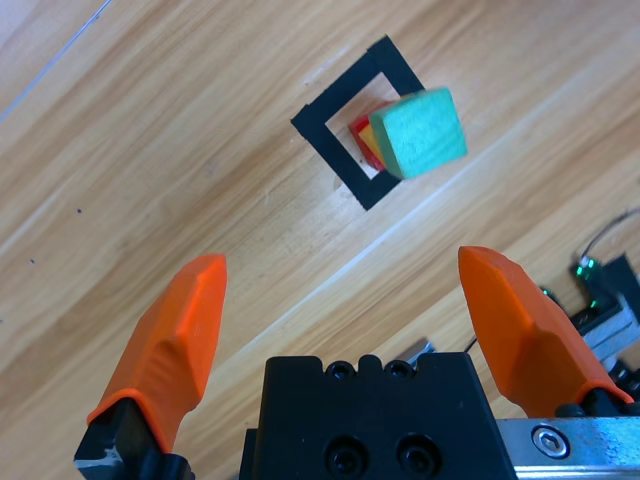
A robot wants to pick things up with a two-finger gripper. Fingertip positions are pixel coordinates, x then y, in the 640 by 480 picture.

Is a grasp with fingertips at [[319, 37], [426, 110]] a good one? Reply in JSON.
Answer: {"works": false, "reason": "finger_hits_object"}

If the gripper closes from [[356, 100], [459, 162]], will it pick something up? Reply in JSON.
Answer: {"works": true}

